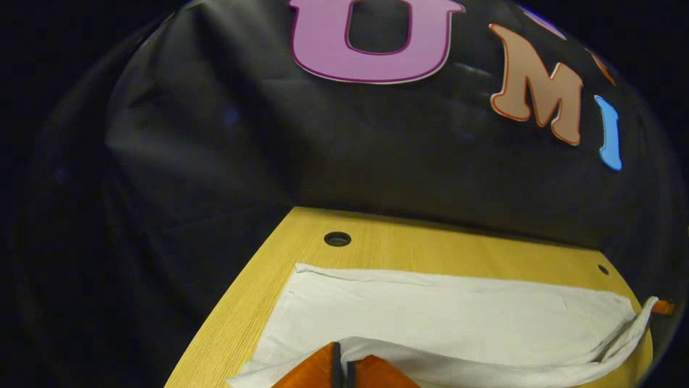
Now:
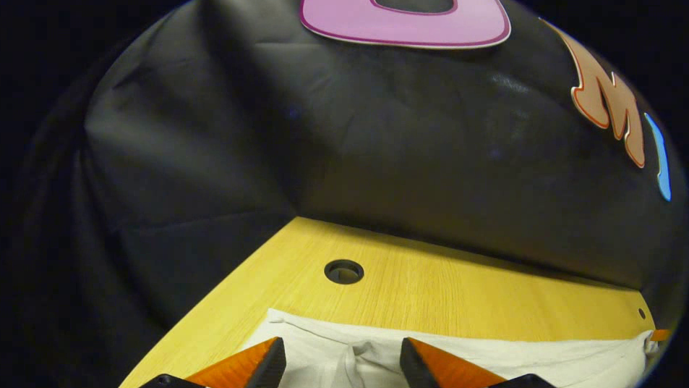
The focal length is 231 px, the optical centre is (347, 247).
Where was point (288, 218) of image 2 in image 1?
[289, 208]
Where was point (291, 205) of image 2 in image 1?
[291, 198]
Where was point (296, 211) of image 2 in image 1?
[295, 202]
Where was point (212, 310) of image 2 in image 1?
[252, 273]
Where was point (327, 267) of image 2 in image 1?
[326, 237]
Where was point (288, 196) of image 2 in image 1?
[288, 192]
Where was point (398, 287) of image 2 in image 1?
[376, 247]
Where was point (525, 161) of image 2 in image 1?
[459, 154]
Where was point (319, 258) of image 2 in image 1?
[318, 234]
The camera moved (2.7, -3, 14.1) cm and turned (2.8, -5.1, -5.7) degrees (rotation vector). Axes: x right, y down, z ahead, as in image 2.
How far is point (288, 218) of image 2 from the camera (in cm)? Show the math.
Same point in image 1: (289, 208)
Lens distortion: small
Without the rotation = (289, 208) rotated by (-2.8, 5.1, 5.7) degrees = (314, 216)
Disparity in x = 314 - 288 = 26 px
Pixels from centre = 314 - 347 = -33 px
Depth = (focal length · move right - pixels from centre · move ahead) / disparity = (231 · 2.7 - (-33) · 14.1) / 26 = (623.7 - (-465.3)) / 26 = 1089 / 26 = 41.9 cm
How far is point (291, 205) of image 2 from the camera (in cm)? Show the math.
Same point in image 1: (291, 198)
Lens distortion: too large to triangulate
Depth ≈ 39.9 cm
